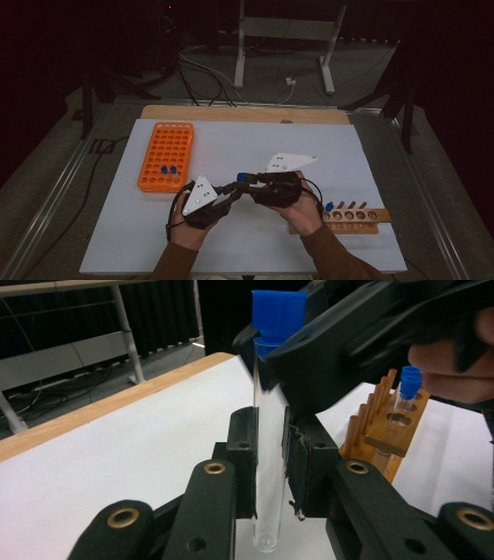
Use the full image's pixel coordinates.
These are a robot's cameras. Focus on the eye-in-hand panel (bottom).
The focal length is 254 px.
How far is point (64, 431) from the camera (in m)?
0.411
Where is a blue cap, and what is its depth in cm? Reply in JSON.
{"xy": [279, 316], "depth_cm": 6.4}
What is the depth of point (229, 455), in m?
0.078
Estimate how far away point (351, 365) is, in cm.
7.3
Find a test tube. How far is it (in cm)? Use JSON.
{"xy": [268, 472], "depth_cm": 8.9}
